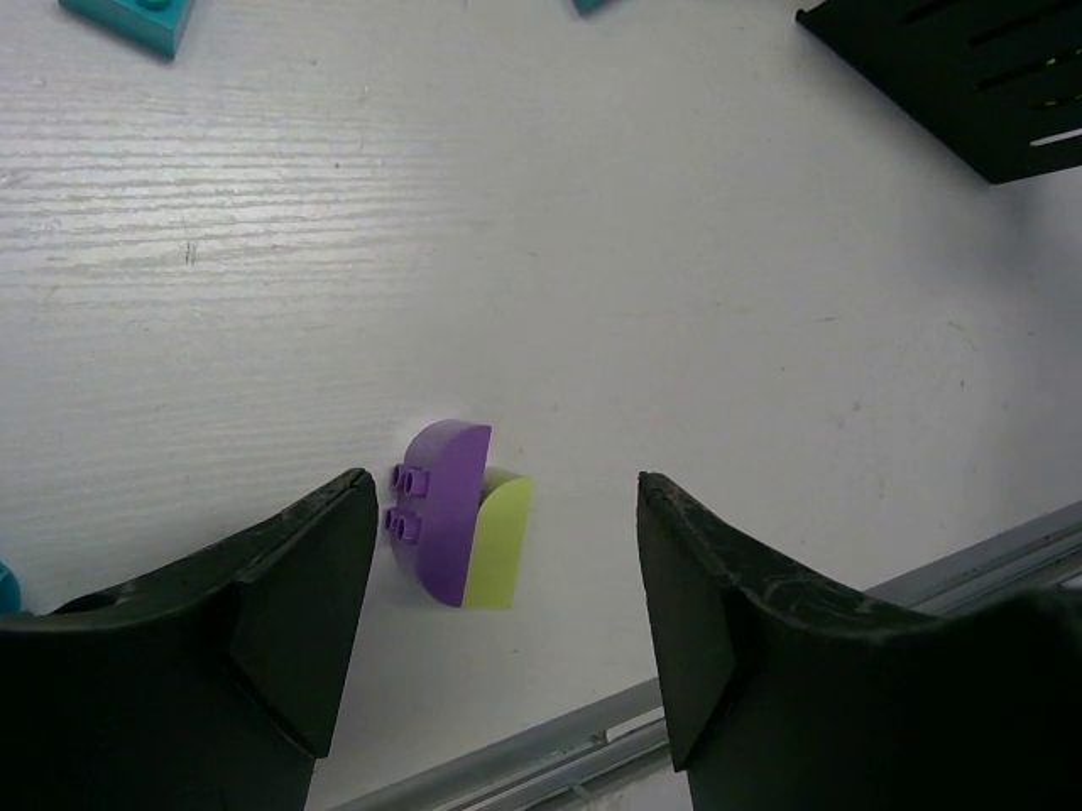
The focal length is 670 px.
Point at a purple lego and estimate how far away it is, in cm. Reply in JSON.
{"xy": [437, 482], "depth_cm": 22.2}
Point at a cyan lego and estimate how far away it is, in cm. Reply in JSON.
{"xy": [147, 29], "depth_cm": 19.3}
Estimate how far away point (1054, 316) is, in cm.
45.3
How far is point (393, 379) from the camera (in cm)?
24.4
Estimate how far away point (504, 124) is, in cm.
25.9
